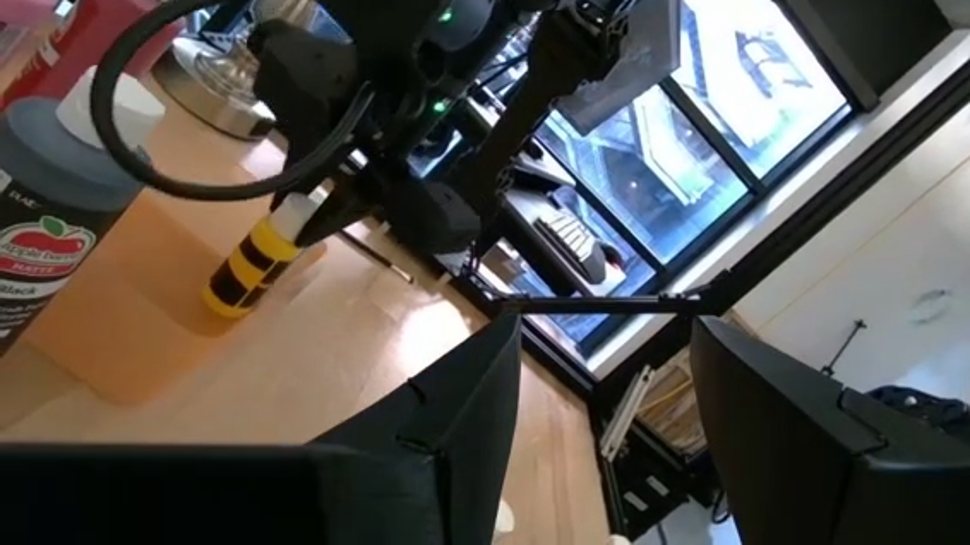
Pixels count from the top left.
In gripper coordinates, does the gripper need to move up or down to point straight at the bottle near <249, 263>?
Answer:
Down.
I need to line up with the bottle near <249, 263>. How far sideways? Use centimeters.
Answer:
Left 21.5 cm.
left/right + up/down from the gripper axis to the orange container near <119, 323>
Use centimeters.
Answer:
Left 27.6 cm and down 10.5 cm.
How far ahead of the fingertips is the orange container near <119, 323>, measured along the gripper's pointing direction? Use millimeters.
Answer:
201 mm.
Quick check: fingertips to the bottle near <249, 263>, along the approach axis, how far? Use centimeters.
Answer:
24.5 cm.
